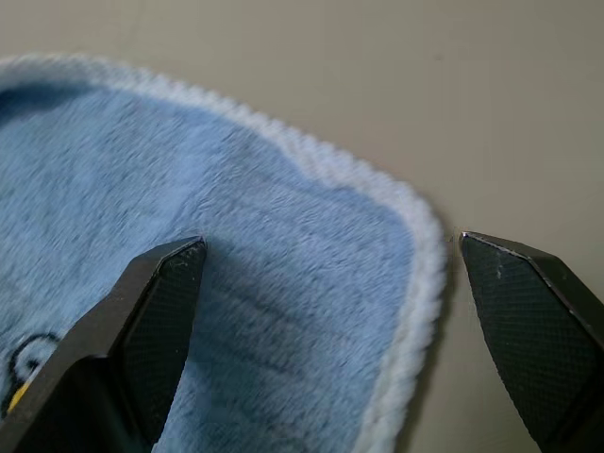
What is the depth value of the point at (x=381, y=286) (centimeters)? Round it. 10 cm
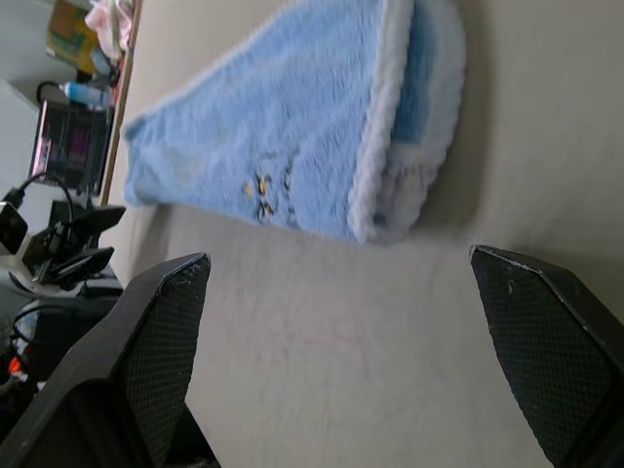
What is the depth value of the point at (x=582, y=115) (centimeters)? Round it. 9 cm
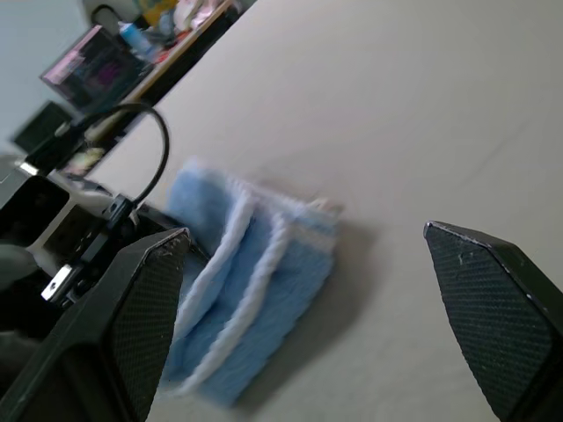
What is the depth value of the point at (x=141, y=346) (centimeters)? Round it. 7 cm
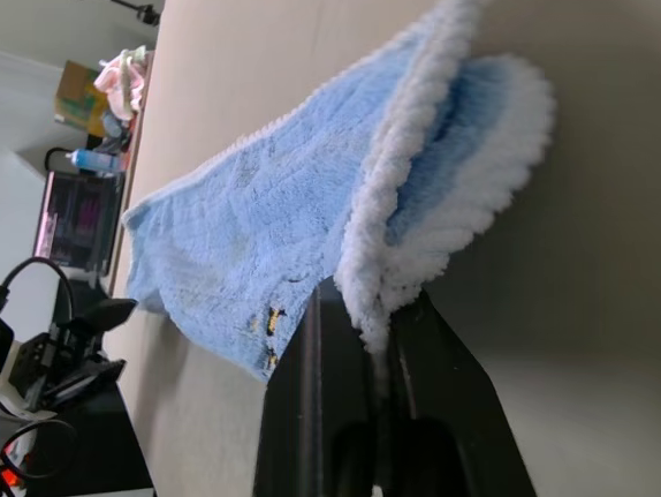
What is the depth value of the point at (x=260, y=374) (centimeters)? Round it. 15 cm
